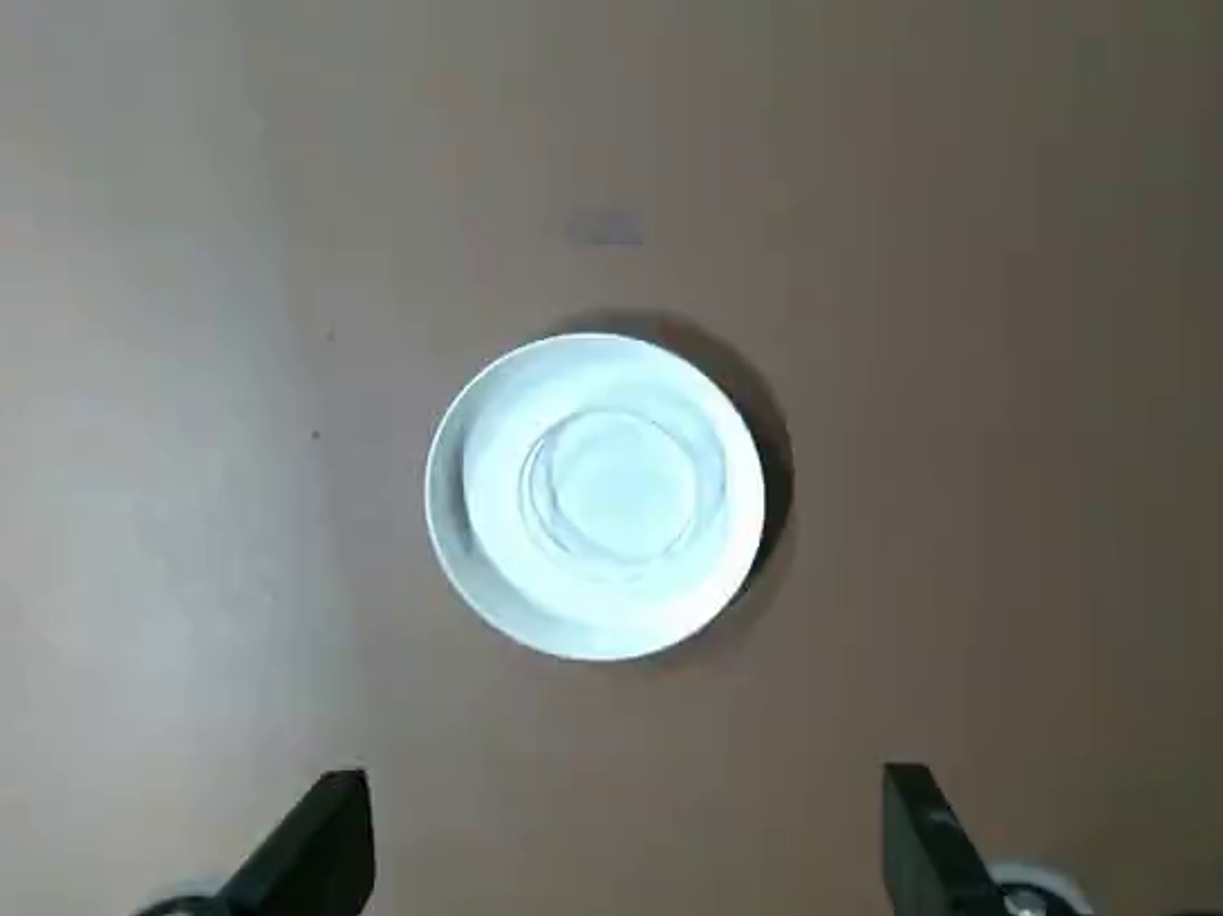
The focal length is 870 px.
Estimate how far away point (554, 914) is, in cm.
55.9
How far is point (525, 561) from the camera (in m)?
0.497
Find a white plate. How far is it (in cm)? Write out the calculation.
Location: (592, 471)
Endpoints: (426, 497), (762, 497)
Size in the image = 762 - 426 = 336 px
Actual size ≈ 18.4 cm
Distance from the camera = focal length * actual size / size in the image = 870 * 18.4 / 336 = 47.6 cm
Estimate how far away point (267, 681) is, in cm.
52.3
